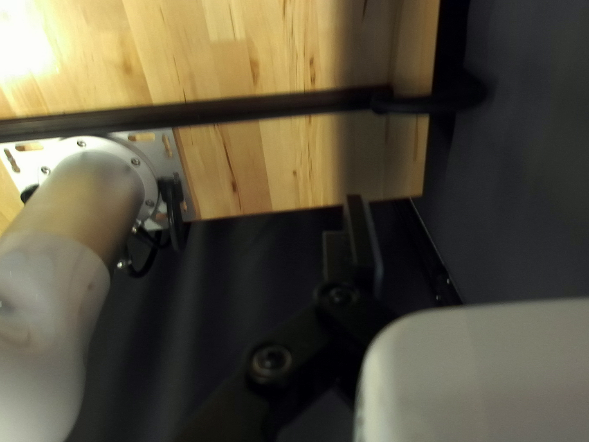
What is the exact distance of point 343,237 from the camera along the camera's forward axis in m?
0.13

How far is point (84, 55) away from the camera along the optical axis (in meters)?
0.43

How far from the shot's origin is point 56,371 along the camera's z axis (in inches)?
11.24

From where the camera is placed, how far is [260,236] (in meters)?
0.80

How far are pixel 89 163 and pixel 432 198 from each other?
0.49 meters

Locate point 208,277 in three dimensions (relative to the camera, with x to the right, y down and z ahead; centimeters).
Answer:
(-14.5, 9.6, 74.7)

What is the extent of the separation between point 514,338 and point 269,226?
75.3 centimetres

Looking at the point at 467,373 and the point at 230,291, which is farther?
the point at 230,291

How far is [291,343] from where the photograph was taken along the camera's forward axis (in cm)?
9.7

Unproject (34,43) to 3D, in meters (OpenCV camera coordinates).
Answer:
(-0.245, -0.167, 0.418)

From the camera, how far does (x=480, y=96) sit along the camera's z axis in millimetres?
430

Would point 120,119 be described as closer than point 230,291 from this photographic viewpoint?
Yes

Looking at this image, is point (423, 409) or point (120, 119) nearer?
point (423, 409)

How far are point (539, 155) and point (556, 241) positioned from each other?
0.08 m

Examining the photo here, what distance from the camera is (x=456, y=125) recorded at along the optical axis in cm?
56.4

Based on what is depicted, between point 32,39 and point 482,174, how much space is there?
19.60 inches

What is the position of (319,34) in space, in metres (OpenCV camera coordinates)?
(0.025, -0.183, 0.424)

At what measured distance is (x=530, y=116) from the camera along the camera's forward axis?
40.9 centimetres

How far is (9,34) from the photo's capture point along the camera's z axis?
413 mm

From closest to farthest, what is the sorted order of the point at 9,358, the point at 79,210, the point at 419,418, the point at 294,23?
1. the point at 419,418
2. the point at 9,358
3. the point at 79,210
4. the point at 294,23

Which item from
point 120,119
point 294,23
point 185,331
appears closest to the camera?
point 294,23

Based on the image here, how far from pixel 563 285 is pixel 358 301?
0.38 m

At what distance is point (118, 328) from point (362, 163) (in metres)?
0.46
